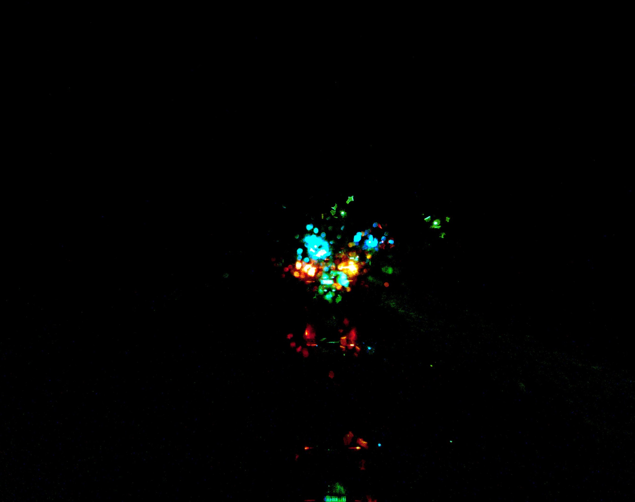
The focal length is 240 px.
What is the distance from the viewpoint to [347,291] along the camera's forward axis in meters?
7.32

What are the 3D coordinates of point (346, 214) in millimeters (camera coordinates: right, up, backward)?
(4995, 7027, -48134)

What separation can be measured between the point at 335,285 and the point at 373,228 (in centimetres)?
1902

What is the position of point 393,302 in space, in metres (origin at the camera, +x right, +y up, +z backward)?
(2.00, -1.45, -6.68)

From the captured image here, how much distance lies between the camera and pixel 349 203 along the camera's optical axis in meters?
50.2

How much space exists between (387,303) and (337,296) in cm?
185

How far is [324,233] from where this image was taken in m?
48.8

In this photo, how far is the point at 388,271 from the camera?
13.5 metres

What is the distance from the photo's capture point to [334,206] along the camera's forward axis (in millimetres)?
49584

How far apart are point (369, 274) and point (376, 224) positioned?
11536 mm

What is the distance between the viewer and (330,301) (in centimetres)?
724

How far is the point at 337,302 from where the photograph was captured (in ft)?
23.8

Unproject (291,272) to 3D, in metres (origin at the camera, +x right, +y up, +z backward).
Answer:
(-2.51, -1.84, -19.46)

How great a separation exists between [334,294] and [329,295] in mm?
155

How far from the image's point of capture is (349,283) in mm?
7358

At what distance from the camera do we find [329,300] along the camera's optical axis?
7251mm
